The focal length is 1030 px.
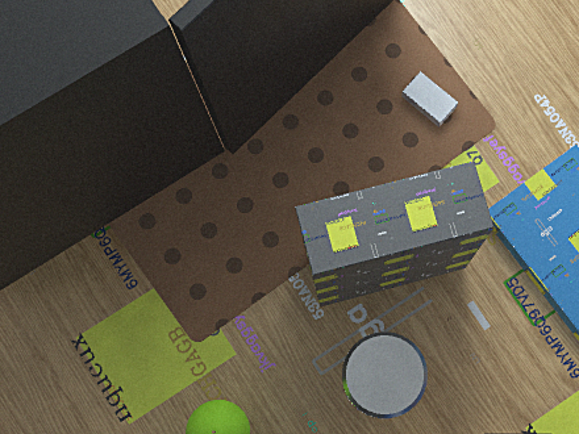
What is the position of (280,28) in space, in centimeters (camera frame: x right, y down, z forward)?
(-0.7, -16.7, 91.6)

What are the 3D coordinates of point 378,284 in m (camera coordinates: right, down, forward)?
(0.087, 0.067, 1.005)

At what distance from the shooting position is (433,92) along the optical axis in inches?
42.56

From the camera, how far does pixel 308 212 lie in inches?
33.68

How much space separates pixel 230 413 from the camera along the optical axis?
995mm

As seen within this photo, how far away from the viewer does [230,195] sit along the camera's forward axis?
3.569 feet

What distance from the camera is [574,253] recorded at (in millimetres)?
1029

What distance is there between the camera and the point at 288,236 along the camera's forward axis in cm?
107.5

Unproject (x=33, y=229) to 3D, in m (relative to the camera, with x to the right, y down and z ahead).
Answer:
(-0.235, 0.012, 0.978)

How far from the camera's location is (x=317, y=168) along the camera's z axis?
1088 mm

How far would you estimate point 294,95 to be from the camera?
110.2 cm

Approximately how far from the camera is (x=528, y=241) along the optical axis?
1034 mm
